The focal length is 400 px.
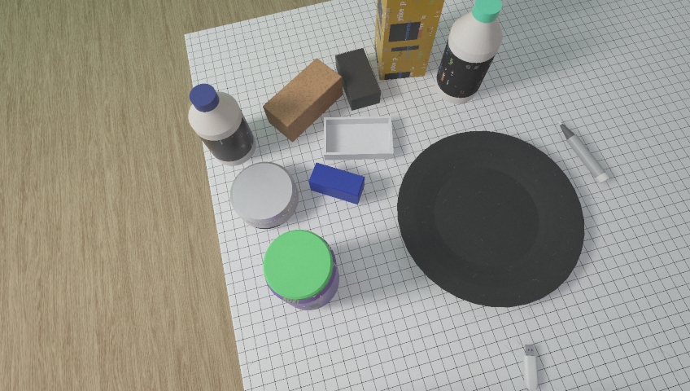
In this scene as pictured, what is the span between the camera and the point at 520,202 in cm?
52.6

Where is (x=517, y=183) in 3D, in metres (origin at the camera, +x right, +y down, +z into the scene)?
(0.232, -0.016, 0.535)

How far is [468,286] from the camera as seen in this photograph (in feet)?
1.576

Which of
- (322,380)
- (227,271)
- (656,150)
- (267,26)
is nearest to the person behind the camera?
(322,380)

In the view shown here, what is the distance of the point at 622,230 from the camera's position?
0.514 meters

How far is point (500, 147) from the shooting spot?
544 mm

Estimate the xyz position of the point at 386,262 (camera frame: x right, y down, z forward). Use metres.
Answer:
(0.052, 0.086, 0.506)

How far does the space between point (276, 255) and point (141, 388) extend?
92.5cm

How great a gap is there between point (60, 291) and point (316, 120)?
1040mm

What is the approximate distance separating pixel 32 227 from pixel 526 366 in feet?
4.589

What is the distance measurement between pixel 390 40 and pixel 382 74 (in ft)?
0.232

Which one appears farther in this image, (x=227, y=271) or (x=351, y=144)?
(x=351, y=144)

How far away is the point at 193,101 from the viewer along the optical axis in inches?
17.60

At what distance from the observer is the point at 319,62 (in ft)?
1.843

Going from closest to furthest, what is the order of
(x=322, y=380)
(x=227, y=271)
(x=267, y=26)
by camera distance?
(x=322, y=380) < (x=227, y=271) < (x=267, y=26)

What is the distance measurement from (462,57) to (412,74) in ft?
0.356

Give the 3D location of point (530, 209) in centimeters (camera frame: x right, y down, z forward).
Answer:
(24.5, 1.9, 52.2)

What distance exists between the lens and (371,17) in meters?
0.644

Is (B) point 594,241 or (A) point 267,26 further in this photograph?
(A) point 267,26

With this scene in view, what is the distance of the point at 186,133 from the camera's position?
1317mm

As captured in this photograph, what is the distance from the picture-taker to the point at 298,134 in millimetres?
566

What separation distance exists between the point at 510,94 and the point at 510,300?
0.303 metres
